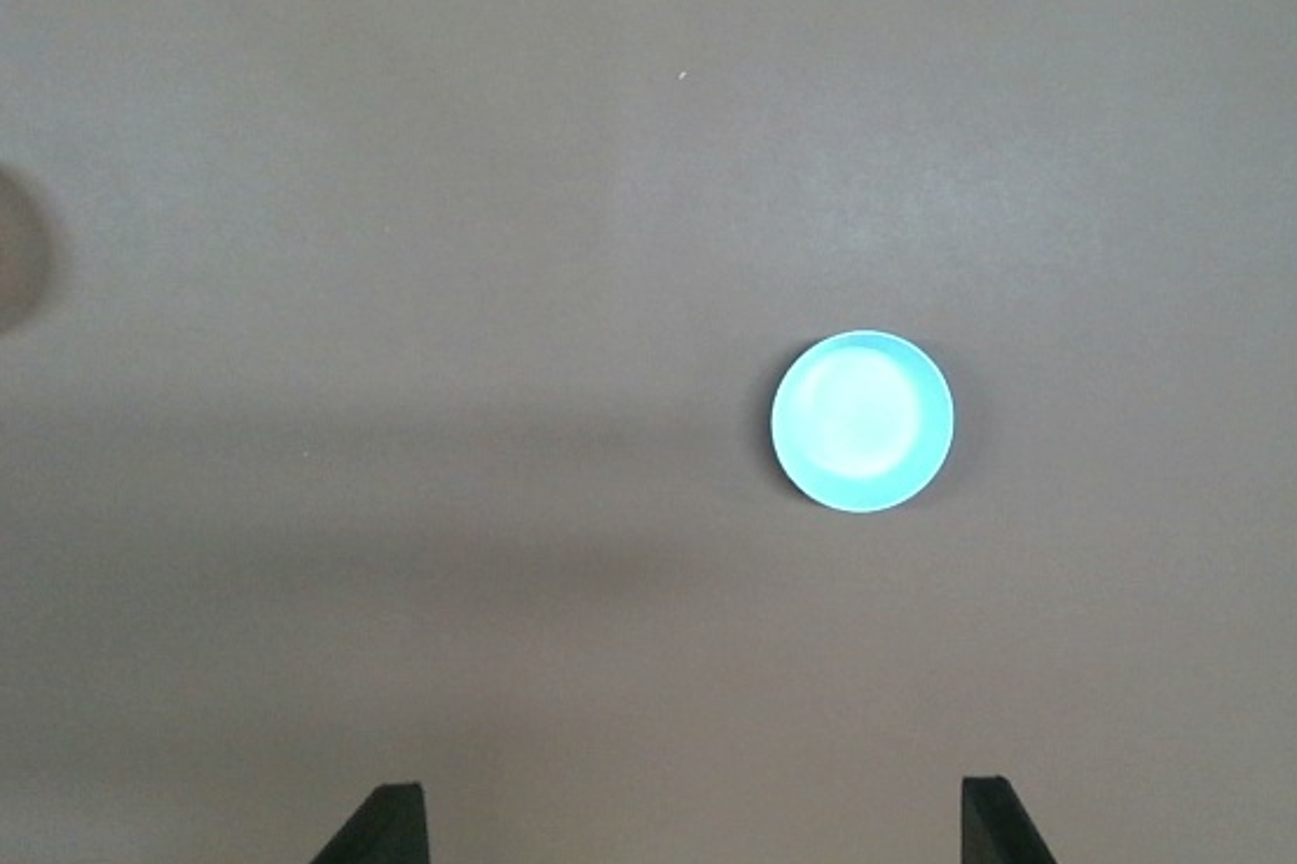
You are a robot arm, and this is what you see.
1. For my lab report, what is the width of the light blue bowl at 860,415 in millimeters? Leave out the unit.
122
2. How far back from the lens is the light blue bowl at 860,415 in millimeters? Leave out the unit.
639
